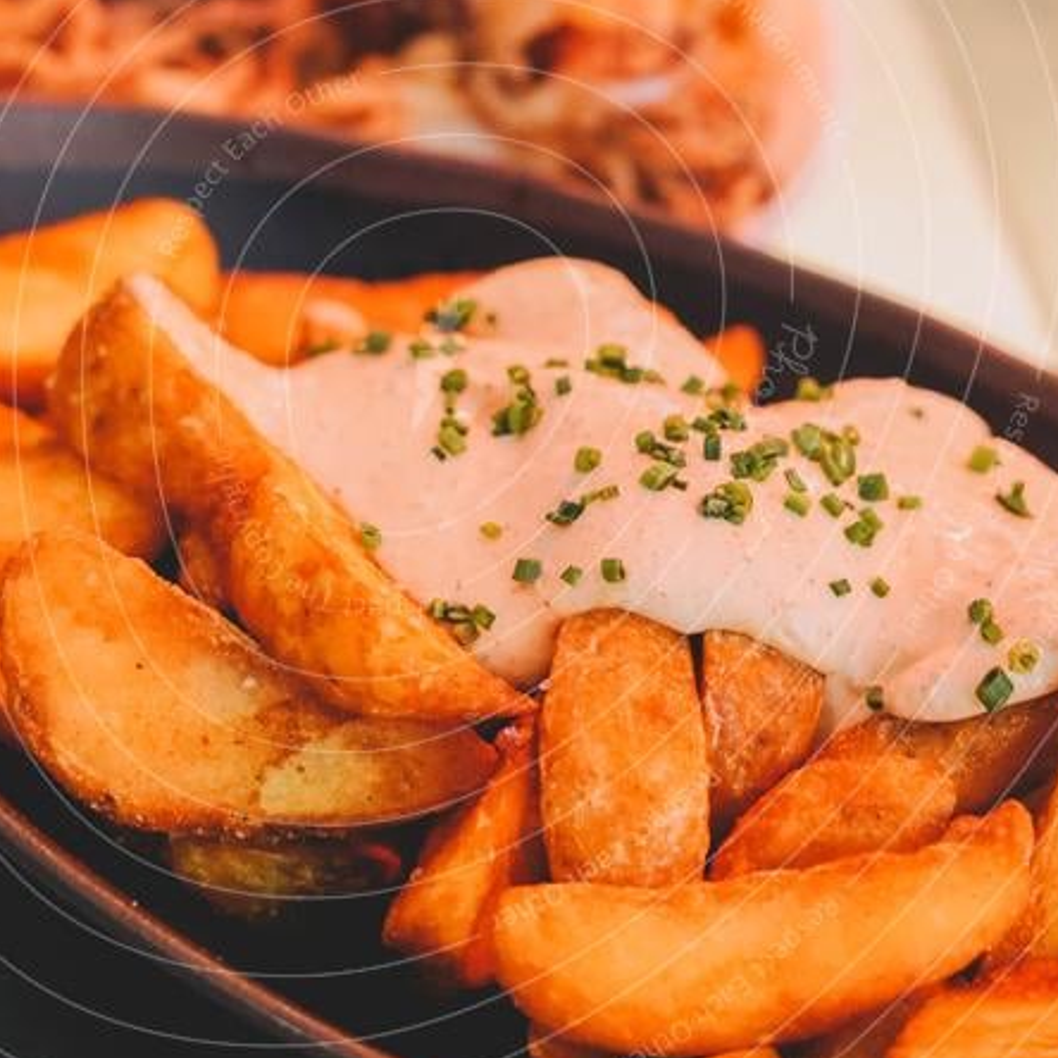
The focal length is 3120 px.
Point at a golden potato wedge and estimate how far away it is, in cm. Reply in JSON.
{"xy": [756, 942], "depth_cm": 38.3}
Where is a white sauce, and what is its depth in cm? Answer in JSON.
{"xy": [725, 556], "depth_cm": 41.6}
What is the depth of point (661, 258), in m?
0.502
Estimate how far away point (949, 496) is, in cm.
44.0
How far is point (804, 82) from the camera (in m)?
0.582
